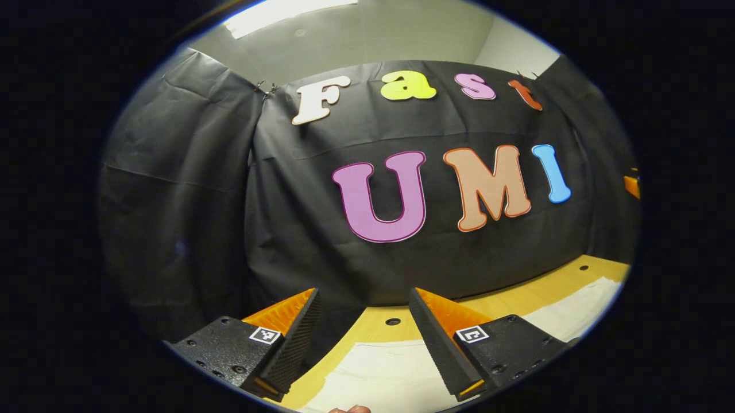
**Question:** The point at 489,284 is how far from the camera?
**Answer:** 519 millimetres or so.

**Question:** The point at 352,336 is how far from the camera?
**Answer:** 449 millimetres or so.

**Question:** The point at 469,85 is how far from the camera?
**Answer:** 556 millimetres or so.

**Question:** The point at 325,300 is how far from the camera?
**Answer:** 624 millimetres or so.

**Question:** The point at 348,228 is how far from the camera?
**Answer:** 618 millimetres or so.

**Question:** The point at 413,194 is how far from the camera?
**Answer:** 564 millimetres or so.

